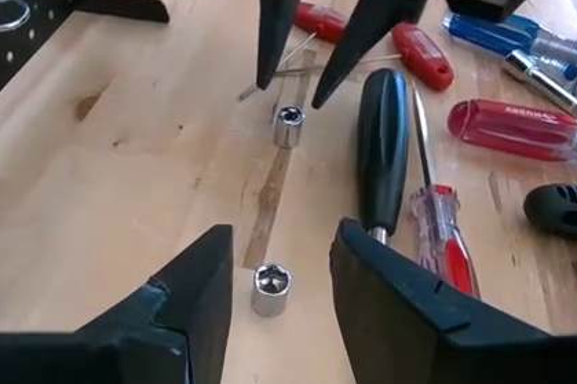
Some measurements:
Measured along the approach axis, the fingertips are short of the small silvery metal socket located at 271,289 by 6.2 cm.
